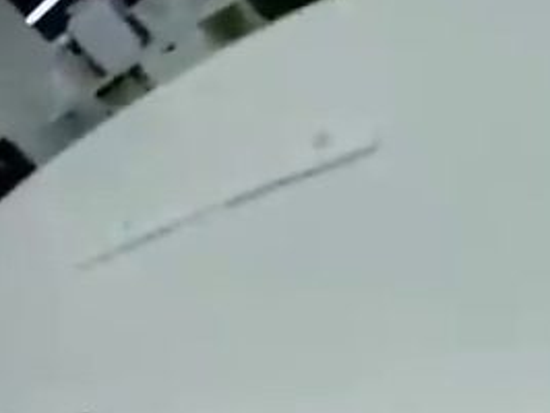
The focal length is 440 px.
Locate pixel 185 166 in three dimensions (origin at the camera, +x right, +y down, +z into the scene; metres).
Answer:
(-0.093, -0.043, 0.450)

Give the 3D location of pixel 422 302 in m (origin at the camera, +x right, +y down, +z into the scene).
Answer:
(0.066, 0.039, 0.180)

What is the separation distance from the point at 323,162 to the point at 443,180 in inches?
3.90

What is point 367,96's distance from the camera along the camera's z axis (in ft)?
1.188

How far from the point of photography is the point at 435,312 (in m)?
0.172

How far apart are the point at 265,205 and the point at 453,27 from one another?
285 millimetres

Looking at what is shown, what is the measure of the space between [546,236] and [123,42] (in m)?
2.400

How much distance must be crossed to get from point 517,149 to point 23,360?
0.407m

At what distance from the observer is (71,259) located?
1.405 ft

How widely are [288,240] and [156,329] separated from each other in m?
0.100

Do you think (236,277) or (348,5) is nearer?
(236,277)

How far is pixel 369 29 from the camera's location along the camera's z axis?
0.505 meters

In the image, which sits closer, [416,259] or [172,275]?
[416,259]

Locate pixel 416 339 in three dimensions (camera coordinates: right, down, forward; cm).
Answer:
(6.0, 5.2, 16.7)

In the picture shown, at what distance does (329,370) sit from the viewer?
175 mm

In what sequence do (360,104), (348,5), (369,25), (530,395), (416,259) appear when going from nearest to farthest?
(530,395), (416,259), (360,104), (369,25), (348,5)

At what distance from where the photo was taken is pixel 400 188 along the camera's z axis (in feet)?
0.814

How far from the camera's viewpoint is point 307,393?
0.171m

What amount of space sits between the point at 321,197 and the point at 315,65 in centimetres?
26.8

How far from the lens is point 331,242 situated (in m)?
0.241

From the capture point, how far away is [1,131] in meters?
2.304

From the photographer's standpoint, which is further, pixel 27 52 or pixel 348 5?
pixel 27 52

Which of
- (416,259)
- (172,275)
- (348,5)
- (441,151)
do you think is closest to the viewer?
(416,259)
